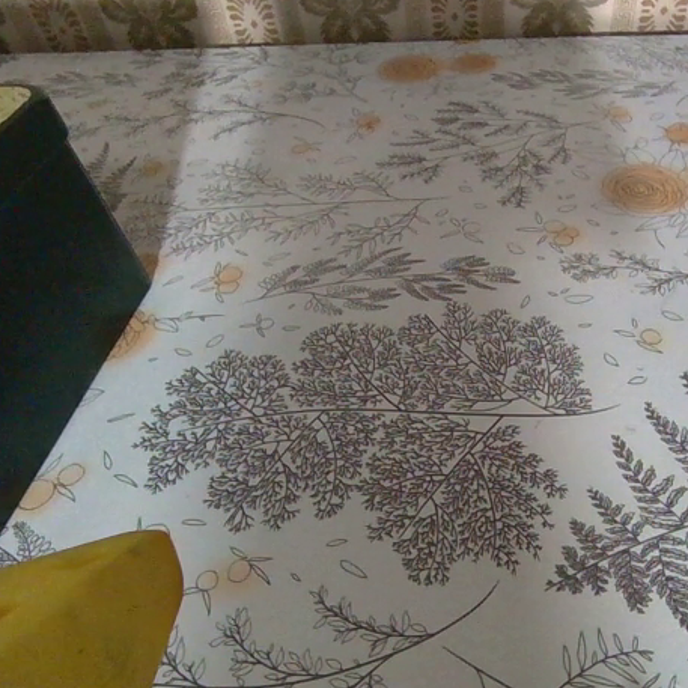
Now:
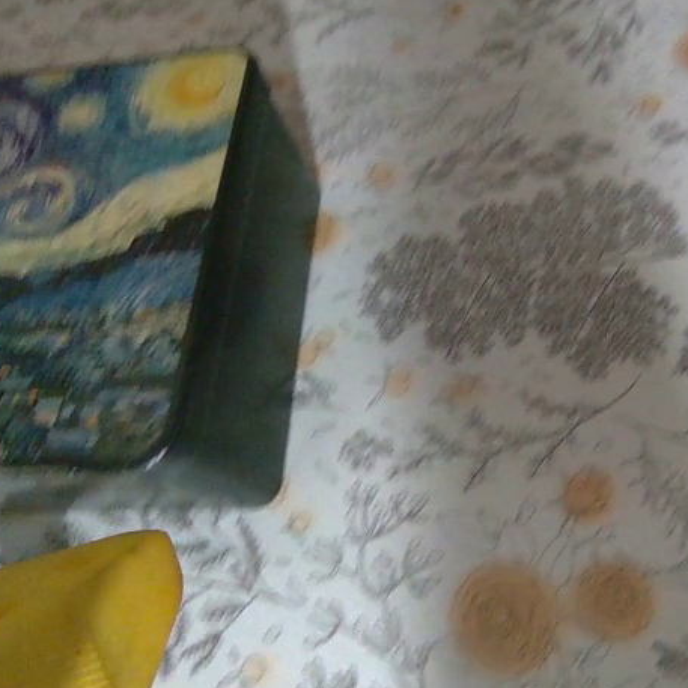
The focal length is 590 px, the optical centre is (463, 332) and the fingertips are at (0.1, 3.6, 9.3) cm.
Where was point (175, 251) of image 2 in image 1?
out of view
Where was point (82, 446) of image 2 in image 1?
out of view
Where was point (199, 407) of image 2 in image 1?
out of view
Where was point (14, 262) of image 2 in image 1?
out of view
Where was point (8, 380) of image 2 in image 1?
out of view
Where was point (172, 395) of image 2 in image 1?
out of view
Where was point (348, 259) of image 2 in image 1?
[148, 372]
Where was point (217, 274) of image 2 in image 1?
out of view
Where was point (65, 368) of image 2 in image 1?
out of view
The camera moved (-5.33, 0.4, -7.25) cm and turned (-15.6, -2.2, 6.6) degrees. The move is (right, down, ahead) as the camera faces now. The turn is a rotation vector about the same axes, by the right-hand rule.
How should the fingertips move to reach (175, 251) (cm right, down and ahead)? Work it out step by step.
Match in image 1: out of view, so can't triangulate
Depth by eye ≈ 20.1 cm
Right of the camera = (x − centre x) × depth ÷ focal length = (175 − 463) × 20.1 ÷ 590 = -9.8 cm
Down from the camera = (y − centre y) × depth ÷ focal length = (251 − 332) × 20.1 ÷ 590 = -2.8 cm
From the fingertips = (right, down, depth) − fingertips = (-9.8, -2.8, 20.1) − (0.1, 3.6, 9.3) = (-9.9, -6.4, 10.8) cm
Between the fingers? no
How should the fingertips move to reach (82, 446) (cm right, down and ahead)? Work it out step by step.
Match in image 1: out of view, so can't triangulate
Depth by eye ≈ 17.5 cm
Right of the camera ≈ -11.5 cm
Down from the camera ≈ 3.4 cm
From the fingertips = (right, down, depth) − fingertips = (-11.5, 3.4, 17.5) − (0.1, 3.6, 9.3) = (-11.6, -0.2, 8.2) cm
Between the fingers? no
